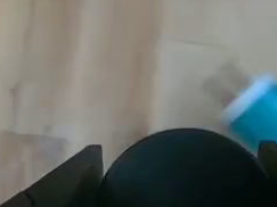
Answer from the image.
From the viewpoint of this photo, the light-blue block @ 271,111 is 0.167 m away.
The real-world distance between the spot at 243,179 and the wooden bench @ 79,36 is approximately 0.150 m.
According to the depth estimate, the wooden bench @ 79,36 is 0.211 m from the camera.
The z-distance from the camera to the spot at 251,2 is 0.205 m.
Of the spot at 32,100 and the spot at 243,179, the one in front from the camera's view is the spot at 243,179.
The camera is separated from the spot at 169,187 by 0.084 m.
